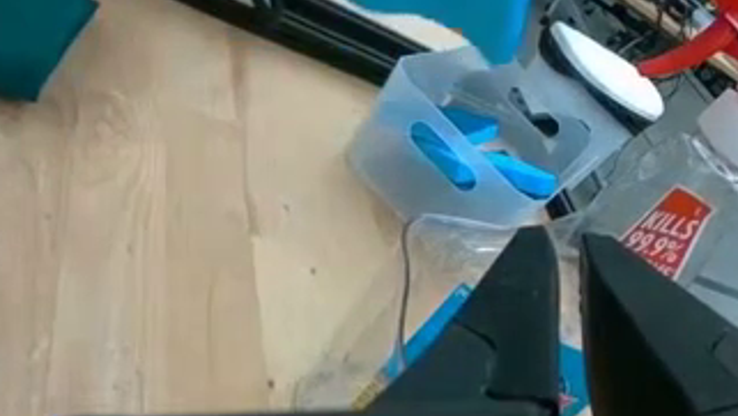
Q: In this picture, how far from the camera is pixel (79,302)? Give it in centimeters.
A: 34.5 cm
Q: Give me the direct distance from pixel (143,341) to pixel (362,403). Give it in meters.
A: 0.098 m
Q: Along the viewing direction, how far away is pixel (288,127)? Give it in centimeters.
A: 51.8 cm
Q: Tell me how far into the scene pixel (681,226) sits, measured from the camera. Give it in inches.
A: 11.0 in
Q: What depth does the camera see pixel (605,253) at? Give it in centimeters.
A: 9.1 cm
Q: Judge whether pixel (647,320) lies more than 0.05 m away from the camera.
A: Yes
